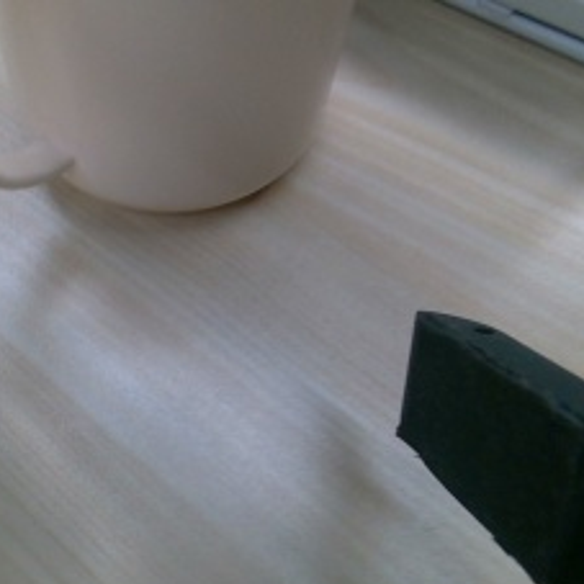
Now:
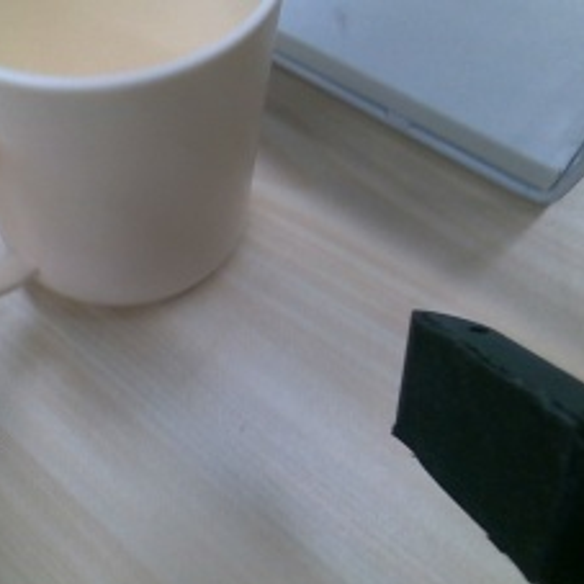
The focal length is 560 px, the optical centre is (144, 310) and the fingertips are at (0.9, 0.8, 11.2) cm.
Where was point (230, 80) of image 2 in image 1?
out of view
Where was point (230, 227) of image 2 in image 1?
[302, 133]
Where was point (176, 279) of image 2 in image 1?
[235, 186]
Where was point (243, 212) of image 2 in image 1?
[318, 115]
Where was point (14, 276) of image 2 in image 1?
[43, 165]
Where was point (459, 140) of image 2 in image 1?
[577, 25]
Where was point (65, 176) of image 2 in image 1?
out of view
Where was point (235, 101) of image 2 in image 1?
out of view
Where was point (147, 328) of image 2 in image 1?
[205, 240]
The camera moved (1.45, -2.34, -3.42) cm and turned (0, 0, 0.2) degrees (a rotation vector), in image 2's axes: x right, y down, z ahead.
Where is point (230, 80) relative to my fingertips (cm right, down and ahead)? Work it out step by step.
Same point in image 1: out of view, so can't triangulate
Depth by eye ≈ 11.1 cm
Right of the camera = (x - centre x) * depth / focal length = (230 - 144) * 11.1 / 560 = 1.7 cm
Down from the camera = (y - centre y) * depth / focal length = (80 - 310) * 11.1 / 560 = -4.6 cm
From the fingertips = (right, down, depth) - fingertips = (1.7, -4.6, 11.1) - (0.9, 0.8, 11.2) = (0.8, -5.4, -0.1) cm
Between the fingers? no
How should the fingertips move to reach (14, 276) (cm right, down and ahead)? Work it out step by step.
Same point in image 1: (43, 165)
Lens distortion: small
Corrected for the turn = (43, 165) rotated by (0, 0, -0.2) degrees = (42, 165)
Shift in y = 165 - 276 = -111 px
Pixels from centre = 165 - 310 = -145 px
Depth = (focal length * move down - pixels from centre * move ahead) / shift = (560 * (-2.34) - (-145) * (-3.42)) / (-111) = (-1310.4 - 495.9) / (-111) = -1806.3 / (-111) = 16.3 cm
Right of the camera = (x - centre x) * depth / focal length = (14 - 144) * 16.3 / 560 = -3.8 cm
Down from the camera = (y - centre y) * depth / focal length = (276 - 310) * 16.3 / 560 = -1.0 cm
From the fingertips = (right, down, depth) - fingertips = (-3.8, -1.0, 16.3) - (0.9, 0.8, 11.2) = (-4.7, -1.8, 5.1) cm
Between the fingers? no
